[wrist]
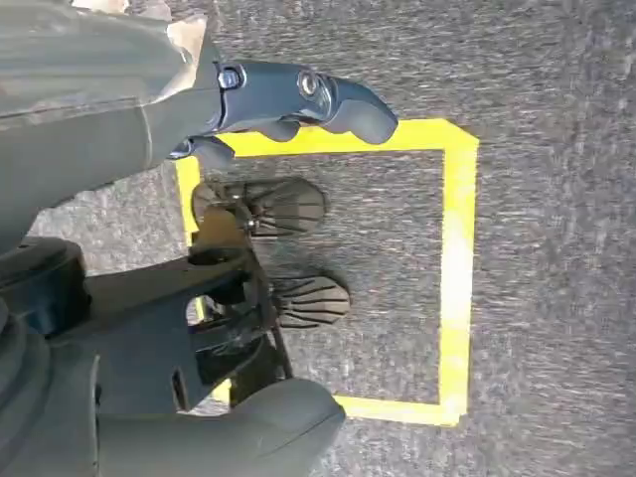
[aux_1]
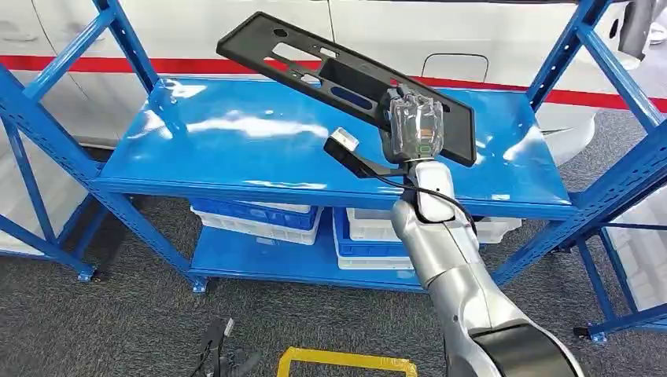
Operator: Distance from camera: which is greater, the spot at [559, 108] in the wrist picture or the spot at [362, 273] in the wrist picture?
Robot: It would be the spot at [362, 273] in the wrist picture.
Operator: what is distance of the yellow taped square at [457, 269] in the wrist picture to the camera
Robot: It's 0.307 metres away.
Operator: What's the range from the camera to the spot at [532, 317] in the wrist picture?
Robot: Looks like 0.303 metres.
